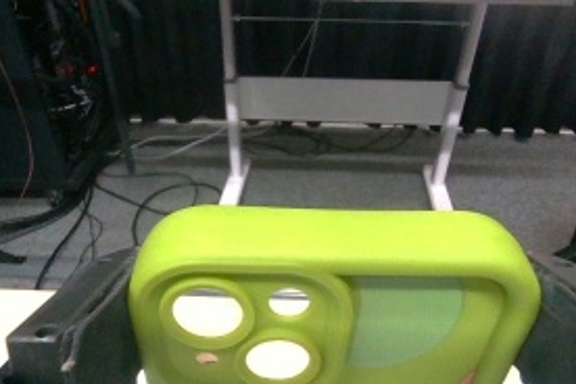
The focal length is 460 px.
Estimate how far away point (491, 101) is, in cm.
201.5
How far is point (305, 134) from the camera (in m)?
2.102
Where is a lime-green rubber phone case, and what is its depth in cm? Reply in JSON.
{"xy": [332, 322], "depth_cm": 7.9}
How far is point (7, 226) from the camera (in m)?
1.455
